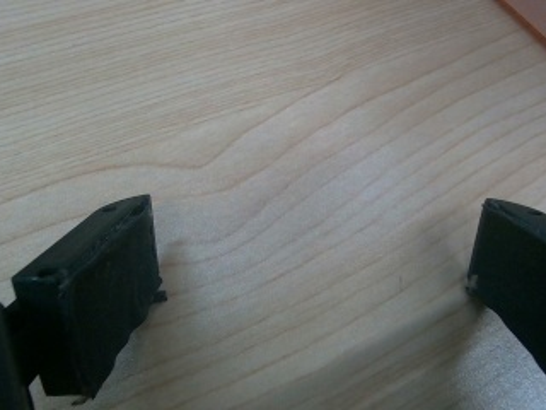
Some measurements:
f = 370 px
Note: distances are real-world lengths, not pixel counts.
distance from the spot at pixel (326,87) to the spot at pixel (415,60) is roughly 1.5 inches
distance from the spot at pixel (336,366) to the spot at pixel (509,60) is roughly 5.2 inches
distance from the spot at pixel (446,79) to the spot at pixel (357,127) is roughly 1.6 inches
